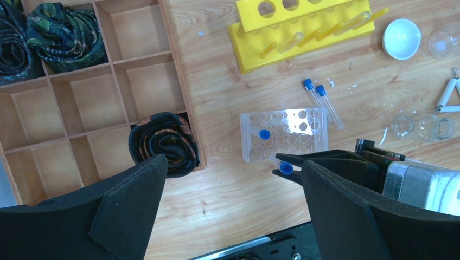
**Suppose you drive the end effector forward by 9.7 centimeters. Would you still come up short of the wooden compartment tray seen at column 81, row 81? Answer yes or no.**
yes

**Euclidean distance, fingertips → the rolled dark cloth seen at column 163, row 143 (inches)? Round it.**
8

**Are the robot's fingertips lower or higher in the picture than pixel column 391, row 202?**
higher

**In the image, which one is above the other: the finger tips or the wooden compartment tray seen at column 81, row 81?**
the wooden compartment tray seen at column 81, row 81

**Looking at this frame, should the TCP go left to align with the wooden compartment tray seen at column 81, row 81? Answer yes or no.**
yes

